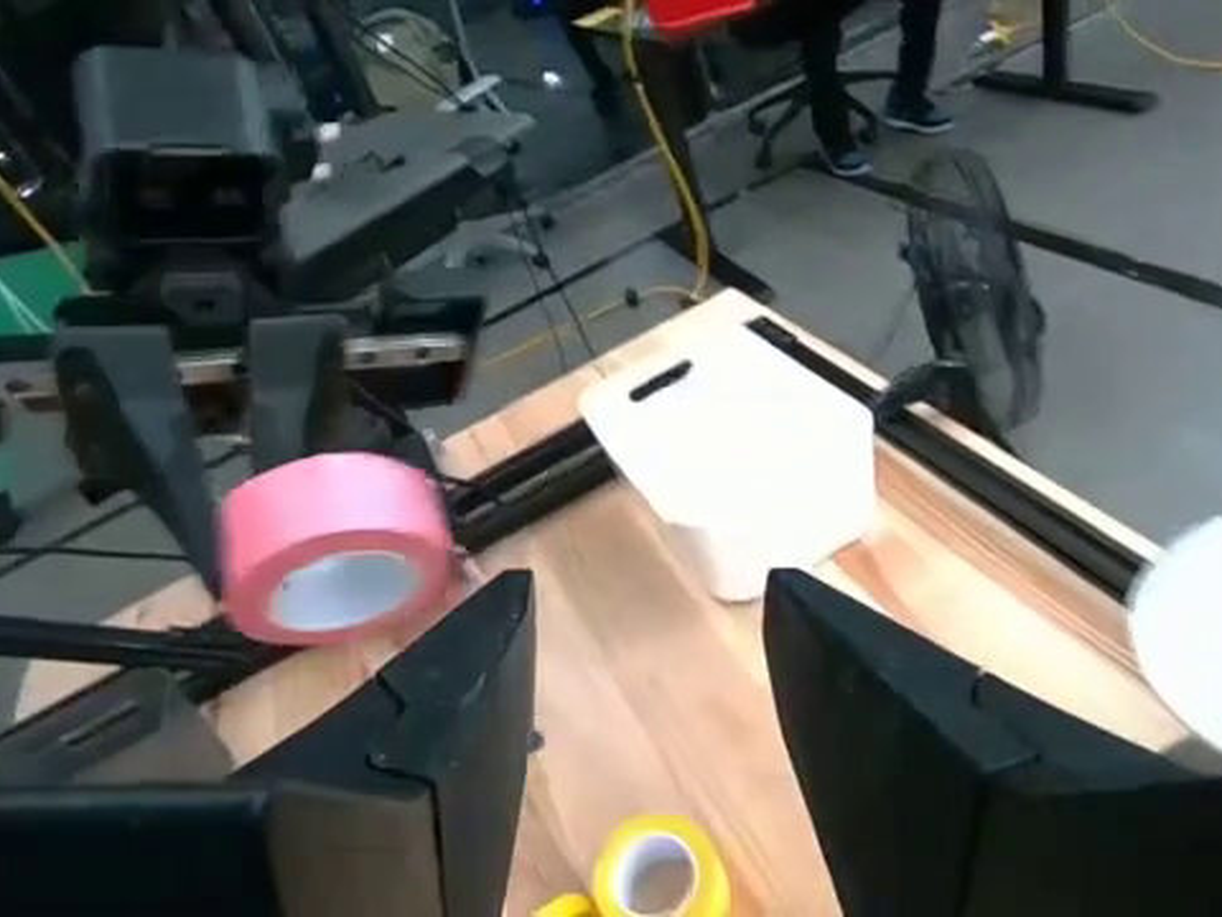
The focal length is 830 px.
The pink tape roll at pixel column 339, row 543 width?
approximately 2 in
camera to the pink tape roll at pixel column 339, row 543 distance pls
approximately 8 in
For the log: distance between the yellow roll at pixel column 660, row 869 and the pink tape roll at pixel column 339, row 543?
approximately 11 in
